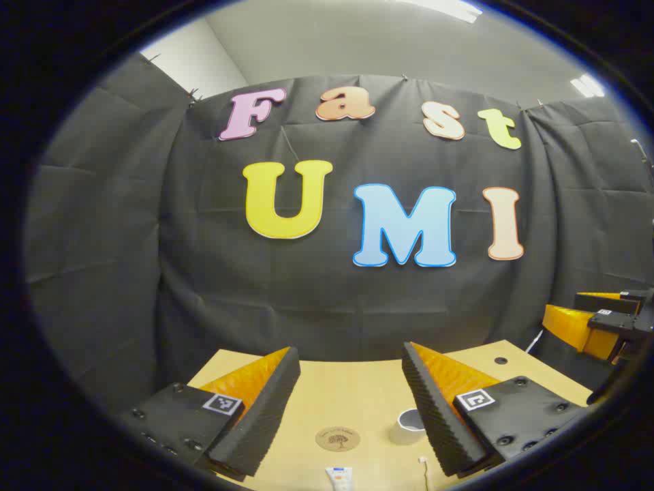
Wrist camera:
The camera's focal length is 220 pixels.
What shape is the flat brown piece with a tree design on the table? Oval
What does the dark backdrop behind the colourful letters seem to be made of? It seems to be made of fabric, as it hangs with visible creases and folds.
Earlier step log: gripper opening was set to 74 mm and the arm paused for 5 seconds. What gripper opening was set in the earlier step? The gripper opening was set to 74 mm.
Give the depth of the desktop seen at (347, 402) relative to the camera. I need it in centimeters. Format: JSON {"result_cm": 48.3}
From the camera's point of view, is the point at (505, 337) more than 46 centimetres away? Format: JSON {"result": true}
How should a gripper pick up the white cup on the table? Keep it upright and grip it gently by its sides so it doesn't tip or get crushed.
